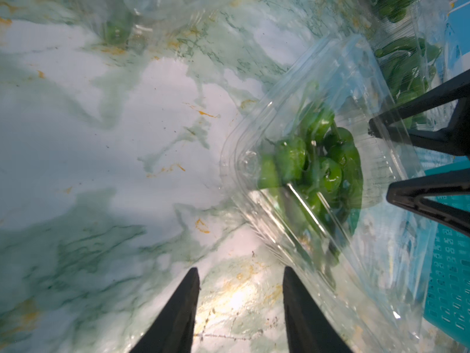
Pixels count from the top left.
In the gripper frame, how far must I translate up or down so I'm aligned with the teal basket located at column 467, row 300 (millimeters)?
down by 160 mm
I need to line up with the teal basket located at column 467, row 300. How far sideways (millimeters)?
right by 281 mm
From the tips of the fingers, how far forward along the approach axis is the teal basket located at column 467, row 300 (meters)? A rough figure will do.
approximately 0.08 m
